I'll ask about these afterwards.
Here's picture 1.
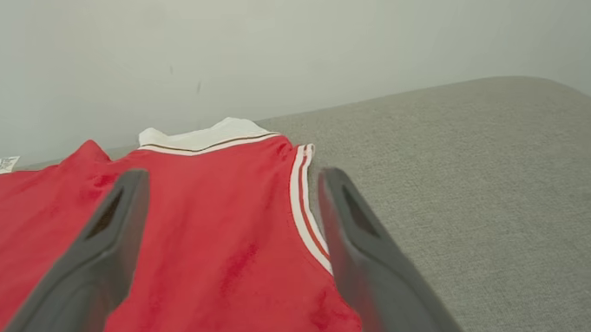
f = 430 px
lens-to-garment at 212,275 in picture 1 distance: 284mm.
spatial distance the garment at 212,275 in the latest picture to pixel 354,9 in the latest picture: 444mm.
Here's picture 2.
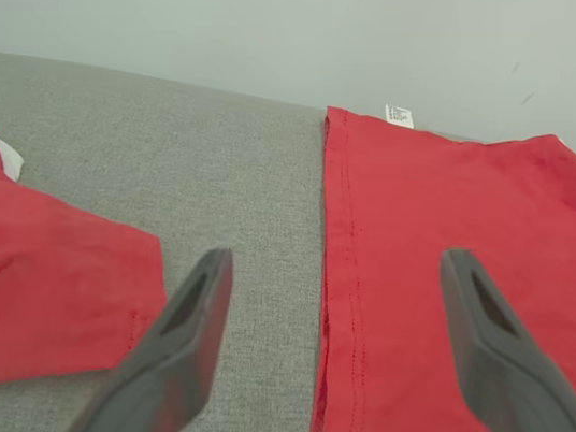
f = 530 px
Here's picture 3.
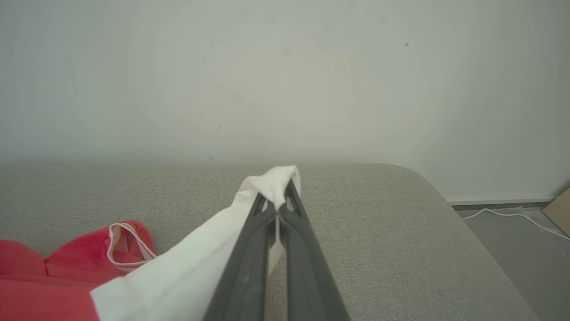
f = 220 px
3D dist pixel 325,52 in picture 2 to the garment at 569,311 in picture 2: 422mm.
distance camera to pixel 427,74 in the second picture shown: 626mm.
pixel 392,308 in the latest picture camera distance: 237mm.
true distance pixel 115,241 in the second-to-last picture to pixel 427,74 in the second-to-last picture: 484mm.
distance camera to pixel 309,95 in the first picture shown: 653mm.
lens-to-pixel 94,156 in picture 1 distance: 398mm.
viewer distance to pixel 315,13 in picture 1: 586mm.
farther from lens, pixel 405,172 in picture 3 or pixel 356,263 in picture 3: Pixel 405,172 in picture 3.
